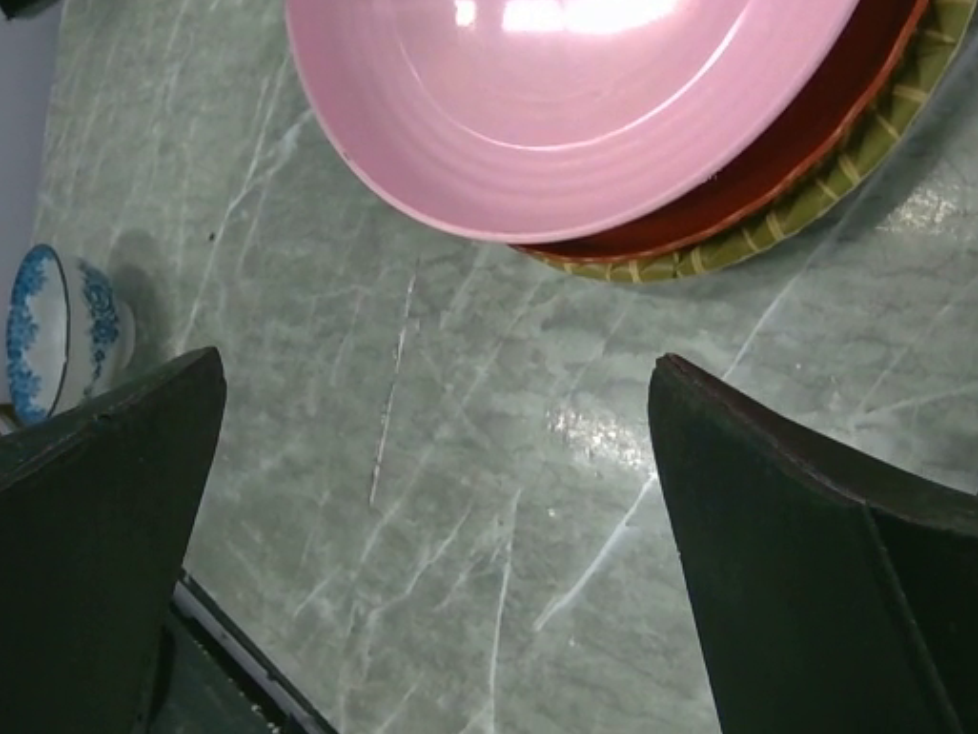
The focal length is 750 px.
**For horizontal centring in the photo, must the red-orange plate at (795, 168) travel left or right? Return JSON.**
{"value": "left"}

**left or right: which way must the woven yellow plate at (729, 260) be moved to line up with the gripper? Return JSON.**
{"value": "left"}

